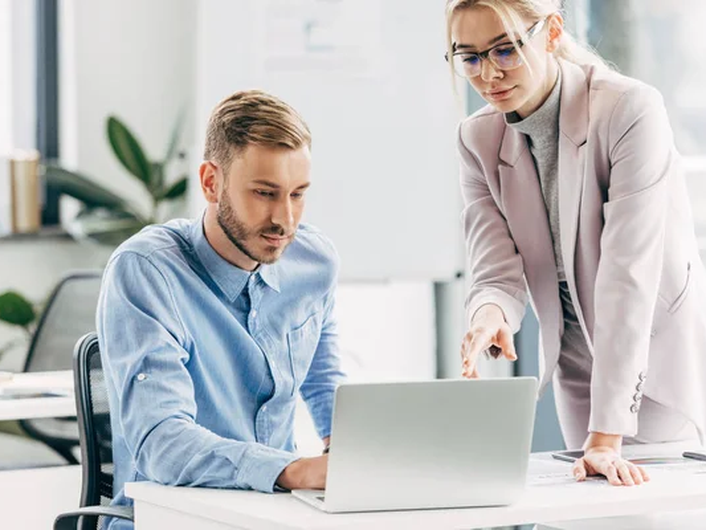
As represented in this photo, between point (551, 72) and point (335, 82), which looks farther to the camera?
point (335, 82)

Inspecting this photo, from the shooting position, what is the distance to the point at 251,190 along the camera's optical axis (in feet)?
9.54

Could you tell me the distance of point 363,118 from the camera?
19.7 feet

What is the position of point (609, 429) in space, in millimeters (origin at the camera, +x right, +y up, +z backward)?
(378, -243, -2906)

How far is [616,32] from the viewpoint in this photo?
5.98 m

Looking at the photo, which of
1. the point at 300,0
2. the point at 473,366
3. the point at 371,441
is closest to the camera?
the point at 371,441

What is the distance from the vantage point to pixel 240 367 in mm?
3034

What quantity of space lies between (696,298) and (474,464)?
3.11 feet

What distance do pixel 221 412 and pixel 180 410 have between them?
0.29 meters

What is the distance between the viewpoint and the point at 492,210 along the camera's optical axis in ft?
11.0

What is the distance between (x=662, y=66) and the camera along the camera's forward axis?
19.3 ft

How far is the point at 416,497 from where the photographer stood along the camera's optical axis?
2432 mm

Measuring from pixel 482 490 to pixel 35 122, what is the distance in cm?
548

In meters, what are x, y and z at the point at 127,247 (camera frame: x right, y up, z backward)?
(-0.33, 0.03, -2.91)

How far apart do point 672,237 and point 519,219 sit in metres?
0.25

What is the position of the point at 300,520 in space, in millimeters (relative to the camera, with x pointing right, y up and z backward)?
(-62, -298, -2303)

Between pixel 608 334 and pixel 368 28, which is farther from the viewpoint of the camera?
pixel 368 28

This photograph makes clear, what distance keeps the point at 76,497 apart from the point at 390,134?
1986mm

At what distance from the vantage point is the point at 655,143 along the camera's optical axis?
120 inches

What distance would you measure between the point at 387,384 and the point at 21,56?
5594 millimetres

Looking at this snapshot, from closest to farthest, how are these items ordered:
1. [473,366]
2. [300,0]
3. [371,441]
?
[371,441]
[473,366]
[300,0]

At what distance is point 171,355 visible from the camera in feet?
9.00

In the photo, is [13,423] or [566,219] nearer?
[566,219]
